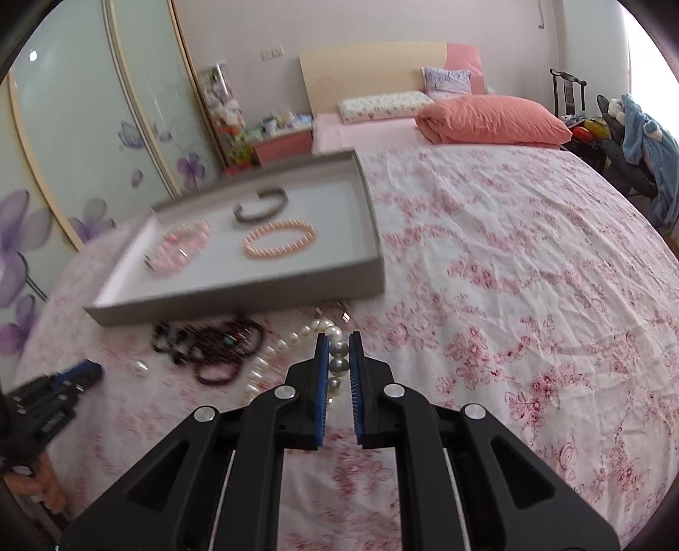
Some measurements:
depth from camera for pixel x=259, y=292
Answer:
I'd say 16.6 cm.
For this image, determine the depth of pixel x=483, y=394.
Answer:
Maybe 11.5 cm.
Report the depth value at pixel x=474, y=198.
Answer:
23.7 cm, roughly.
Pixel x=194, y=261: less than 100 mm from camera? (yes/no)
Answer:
No
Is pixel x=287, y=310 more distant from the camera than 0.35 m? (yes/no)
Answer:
No
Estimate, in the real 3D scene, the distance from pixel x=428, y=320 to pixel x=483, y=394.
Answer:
I get 5.9 cm.
